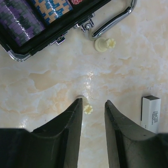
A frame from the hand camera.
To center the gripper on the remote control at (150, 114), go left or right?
right
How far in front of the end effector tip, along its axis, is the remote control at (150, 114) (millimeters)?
~63mm
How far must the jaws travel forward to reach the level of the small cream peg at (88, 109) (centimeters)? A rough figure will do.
~4cm
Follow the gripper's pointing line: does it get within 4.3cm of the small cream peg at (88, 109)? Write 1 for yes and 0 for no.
0
